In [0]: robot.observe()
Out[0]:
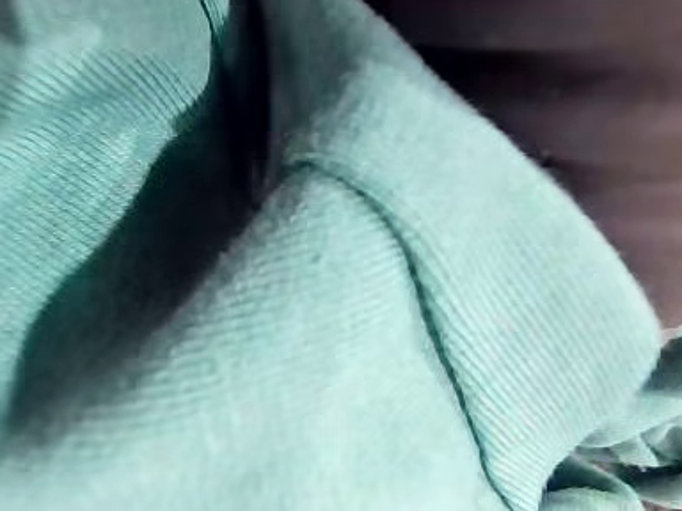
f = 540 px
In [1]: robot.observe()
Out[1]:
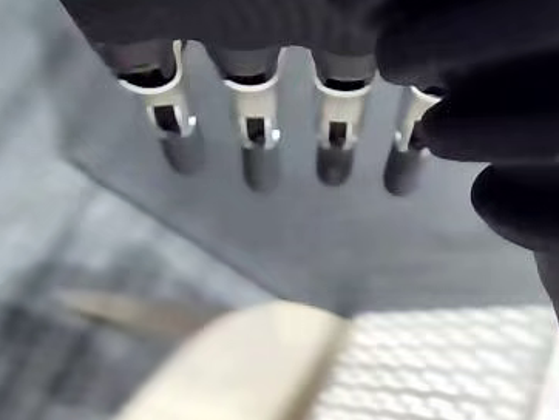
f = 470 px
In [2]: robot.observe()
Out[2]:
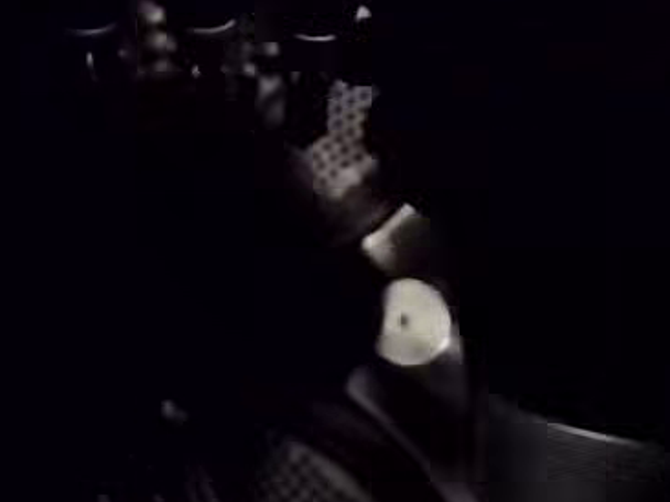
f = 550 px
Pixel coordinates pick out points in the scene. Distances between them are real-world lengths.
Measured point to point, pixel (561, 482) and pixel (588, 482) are 0.6cm apart.
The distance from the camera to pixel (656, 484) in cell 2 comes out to 14.8cm.
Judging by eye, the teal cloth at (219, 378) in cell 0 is 4.5cm from the camera.
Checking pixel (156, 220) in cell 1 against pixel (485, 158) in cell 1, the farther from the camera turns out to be pixel (156, 220) in cell 1.
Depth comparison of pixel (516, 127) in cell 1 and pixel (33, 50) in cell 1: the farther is pixel (33, 50) in cell 1.
